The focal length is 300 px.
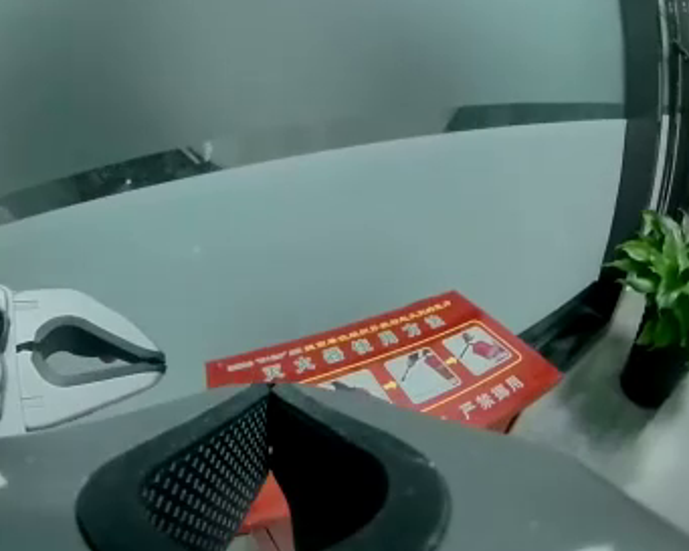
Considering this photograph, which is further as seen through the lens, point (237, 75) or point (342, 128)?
point (342, 128)

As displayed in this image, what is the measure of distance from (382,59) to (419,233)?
0.289m

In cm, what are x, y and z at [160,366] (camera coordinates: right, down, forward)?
(-12.6, 6.9, 18.9)

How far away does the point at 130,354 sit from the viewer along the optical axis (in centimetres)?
17.6

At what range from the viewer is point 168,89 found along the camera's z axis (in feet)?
0.906

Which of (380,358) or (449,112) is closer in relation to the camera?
(380,358)

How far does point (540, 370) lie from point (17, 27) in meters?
0.726

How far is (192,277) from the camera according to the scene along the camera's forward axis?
1.279 ft

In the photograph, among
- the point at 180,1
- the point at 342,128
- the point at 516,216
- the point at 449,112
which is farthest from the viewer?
the point at 516,216

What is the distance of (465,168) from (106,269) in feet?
1.984

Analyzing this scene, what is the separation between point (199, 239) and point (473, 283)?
0.574 metres

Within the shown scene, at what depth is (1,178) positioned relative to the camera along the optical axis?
0.699ft

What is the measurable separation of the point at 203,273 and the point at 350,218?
23.4 centimetres

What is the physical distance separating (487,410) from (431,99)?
43.5 centimetres

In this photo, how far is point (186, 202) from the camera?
345mm

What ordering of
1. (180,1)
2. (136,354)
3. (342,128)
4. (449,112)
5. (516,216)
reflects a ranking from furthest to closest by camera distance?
(516,216)
(449,112)
(342,128)
(180,1)
(136,354)

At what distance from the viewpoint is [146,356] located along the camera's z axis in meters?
0.184

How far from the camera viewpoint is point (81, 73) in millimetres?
217

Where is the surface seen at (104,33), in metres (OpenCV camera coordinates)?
(-0.258, -0.272, 0.208)

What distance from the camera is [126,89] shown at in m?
0.252

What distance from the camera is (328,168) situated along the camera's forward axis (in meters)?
0.417

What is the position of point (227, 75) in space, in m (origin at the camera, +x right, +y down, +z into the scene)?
(-0.132, -0.241, 0.300)

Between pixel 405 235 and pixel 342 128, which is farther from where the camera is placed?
pixel 405 235
